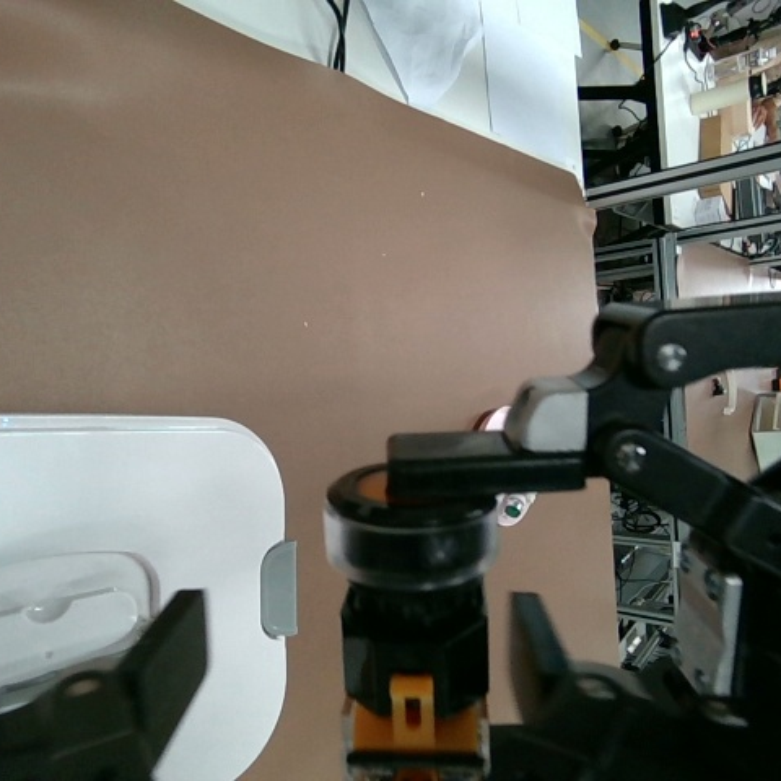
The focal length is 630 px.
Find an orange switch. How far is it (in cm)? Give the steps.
Pixel: (415, 658)
Opposite edges: (340, 623), (487, 623)
Span in the image = 487 - 340 = 147 px
Actual span: about 3.6 cm
Depth = focal length * actual span / span in the image = 630 * 3.6 / 147 = 15.4 cm
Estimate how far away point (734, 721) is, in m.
0.098
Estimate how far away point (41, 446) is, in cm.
31.8
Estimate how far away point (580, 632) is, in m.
1.213
